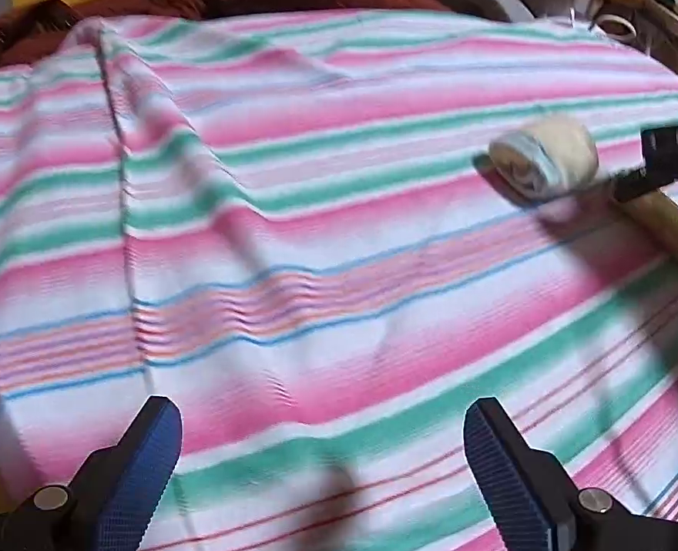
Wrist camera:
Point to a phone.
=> Phone not found.
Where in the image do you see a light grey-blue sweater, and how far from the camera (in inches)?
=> No light grey-blue sweater in this image.
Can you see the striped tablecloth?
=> Yep.
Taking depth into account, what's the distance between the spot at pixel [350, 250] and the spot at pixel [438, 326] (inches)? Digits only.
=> 2.3
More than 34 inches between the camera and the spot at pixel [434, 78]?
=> Nope.
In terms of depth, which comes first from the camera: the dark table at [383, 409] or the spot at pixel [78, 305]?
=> Not in frame.
